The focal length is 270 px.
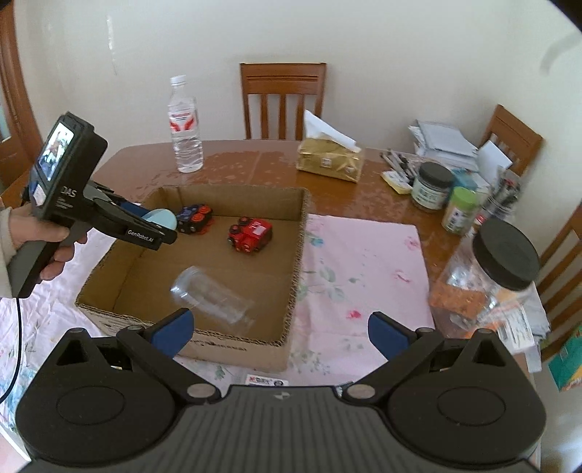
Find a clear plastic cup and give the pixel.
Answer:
(213, 295)

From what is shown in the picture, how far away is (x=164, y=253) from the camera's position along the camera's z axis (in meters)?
0.385

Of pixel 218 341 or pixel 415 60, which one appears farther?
pixel 415 60

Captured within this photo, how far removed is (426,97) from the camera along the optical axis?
3.363 feet

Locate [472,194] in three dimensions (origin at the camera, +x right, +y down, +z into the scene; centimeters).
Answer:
(33.8, -9.9, 38.7)

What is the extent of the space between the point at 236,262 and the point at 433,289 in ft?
0.905

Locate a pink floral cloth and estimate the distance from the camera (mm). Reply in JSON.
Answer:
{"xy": [364, 262], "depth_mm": 383}

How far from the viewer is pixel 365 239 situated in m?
0.416

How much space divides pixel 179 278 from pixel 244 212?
0.150m

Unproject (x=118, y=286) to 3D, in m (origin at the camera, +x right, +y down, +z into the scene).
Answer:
(-0.230, 0.051, 0.329)

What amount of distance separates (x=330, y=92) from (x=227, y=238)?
1046 millimetres

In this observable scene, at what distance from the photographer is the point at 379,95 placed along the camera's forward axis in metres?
1.074

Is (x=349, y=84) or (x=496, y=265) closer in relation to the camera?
(x=496, y=265)

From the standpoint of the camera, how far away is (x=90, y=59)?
0.950 meters

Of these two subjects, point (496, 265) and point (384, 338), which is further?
point (496, 265)

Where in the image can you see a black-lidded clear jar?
(491, 277)

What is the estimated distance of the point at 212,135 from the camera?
1.316 m

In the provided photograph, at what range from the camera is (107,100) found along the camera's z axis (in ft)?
3.796

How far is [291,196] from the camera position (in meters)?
0.401

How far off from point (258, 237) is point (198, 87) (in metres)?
1.158

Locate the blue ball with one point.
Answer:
(160, 218)
